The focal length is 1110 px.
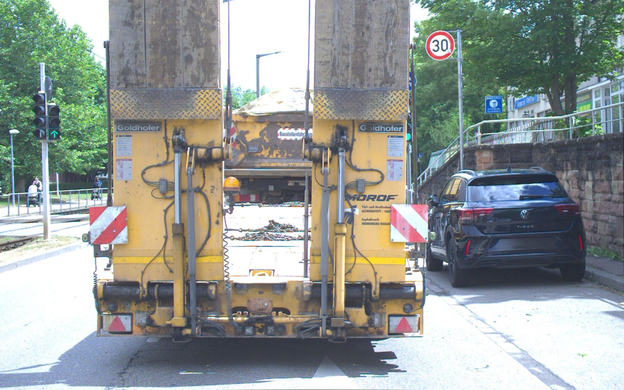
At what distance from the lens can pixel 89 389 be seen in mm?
7929

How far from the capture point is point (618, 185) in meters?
16.8

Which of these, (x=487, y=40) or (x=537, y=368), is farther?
(x=487, y=40)

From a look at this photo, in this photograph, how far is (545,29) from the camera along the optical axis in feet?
90.3

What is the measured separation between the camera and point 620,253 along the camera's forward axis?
656 inches

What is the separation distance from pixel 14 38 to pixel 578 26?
1911 inches

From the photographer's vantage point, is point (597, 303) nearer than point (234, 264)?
No

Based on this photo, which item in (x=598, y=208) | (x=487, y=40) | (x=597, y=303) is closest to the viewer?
(x=597, y=303)

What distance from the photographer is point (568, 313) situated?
12.1 m

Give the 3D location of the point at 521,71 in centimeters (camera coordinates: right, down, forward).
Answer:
(481, -268, 2528)

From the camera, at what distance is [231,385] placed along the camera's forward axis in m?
8.11

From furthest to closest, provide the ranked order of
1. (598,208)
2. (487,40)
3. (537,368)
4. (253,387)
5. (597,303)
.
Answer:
(487,40), (598,208), (597,303), (537,368), (253,387)

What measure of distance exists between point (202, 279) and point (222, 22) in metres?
1.90

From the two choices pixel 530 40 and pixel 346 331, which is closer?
pixel 346 331

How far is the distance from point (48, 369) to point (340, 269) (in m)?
2.39

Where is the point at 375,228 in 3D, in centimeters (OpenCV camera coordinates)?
(52, 29, 870)

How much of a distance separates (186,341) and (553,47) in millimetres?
20343

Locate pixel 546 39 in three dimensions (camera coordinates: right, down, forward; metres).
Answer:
(5.55, -3.53, 26.15)

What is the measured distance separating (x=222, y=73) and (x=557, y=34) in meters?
16.9

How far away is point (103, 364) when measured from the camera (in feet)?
28.4

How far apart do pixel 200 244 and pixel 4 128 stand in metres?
59.1

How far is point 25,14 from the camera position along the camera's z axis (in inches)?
2624

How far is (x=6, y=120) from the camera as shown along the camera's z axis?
220ft
